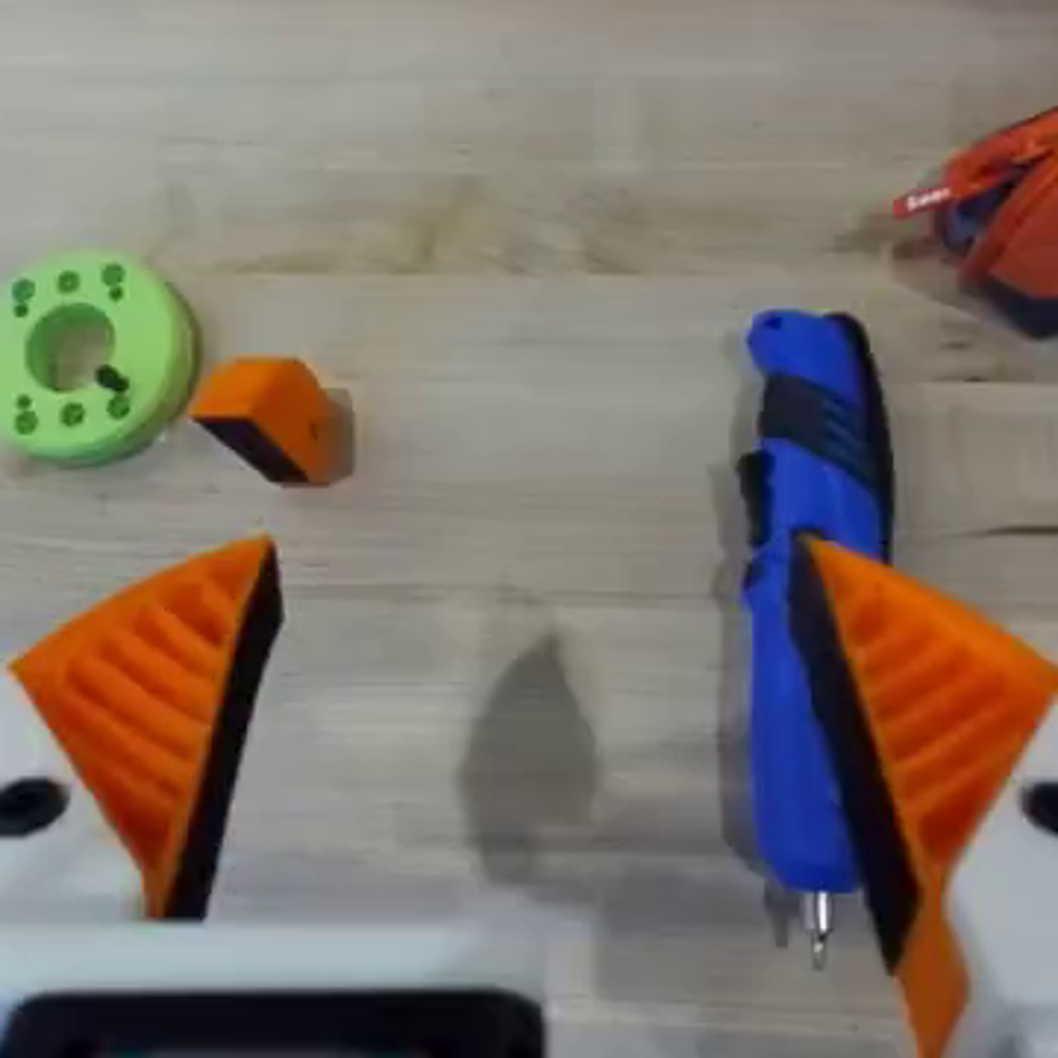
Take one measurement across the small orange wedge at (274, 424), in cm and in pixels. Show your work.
True span ≈ 4.0 cm
Endpoints: (247, 459), (313, 376)
Apparent span = sqrt((313 - 247)^2 + (459 - 376)^2) = 106 px
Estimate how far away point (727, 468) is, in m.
0.419
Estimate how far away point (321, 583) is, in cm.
42.1
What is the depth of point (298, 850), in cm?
39.9
